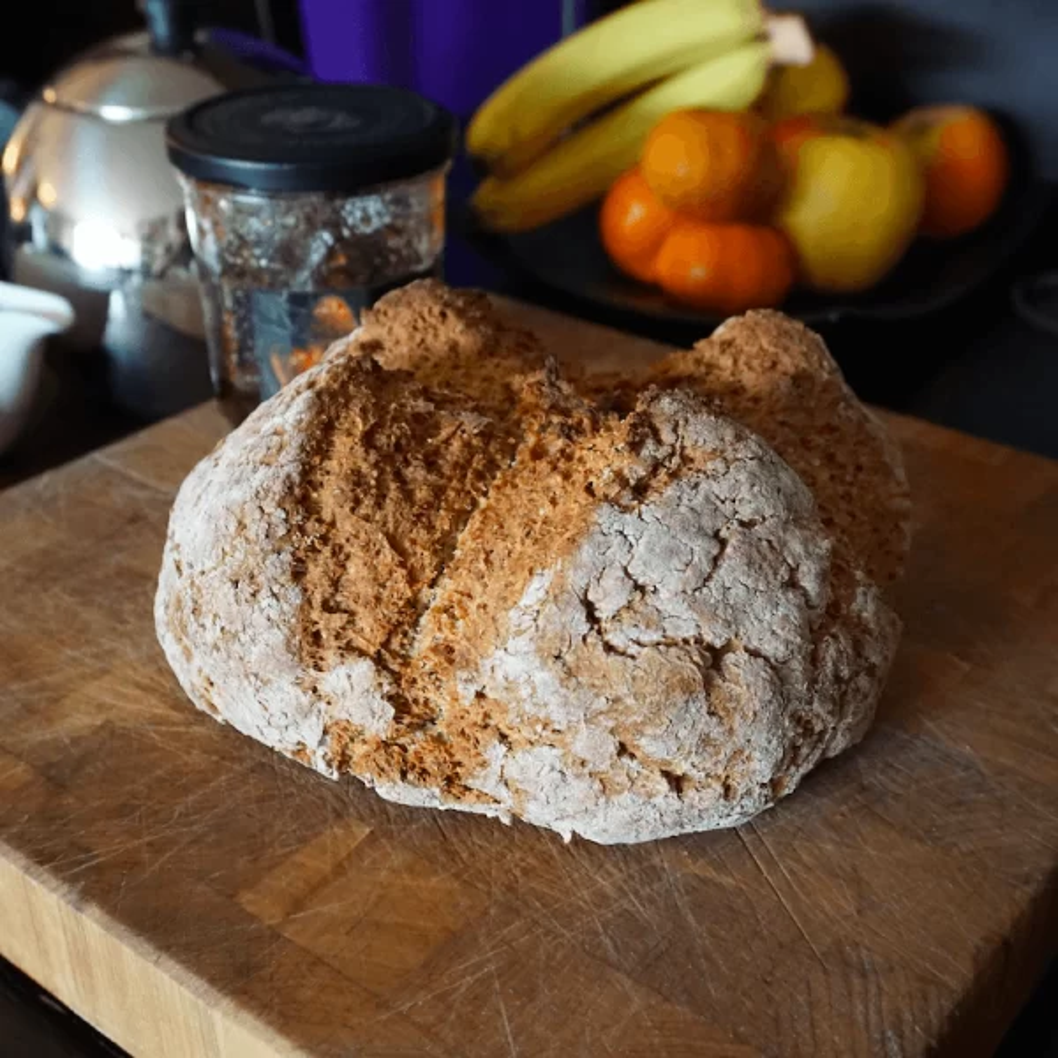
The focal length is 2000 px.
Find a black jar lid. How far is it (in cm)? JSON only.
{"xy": [311, 136], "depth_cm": 65.5}
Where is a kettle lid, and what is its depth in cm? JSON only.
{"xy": [129, 87], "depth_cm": 74.0}
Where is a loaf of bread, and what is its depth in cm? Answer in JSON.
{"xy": [542, 573], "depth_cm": 52.2}
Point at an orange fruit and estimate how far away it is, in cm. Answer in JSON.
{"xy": [725, 267], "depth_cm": 76.3}
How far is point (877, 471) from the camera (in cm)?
58.8
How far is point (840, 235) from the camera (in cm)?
77.3
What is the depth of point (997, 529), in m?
0.647
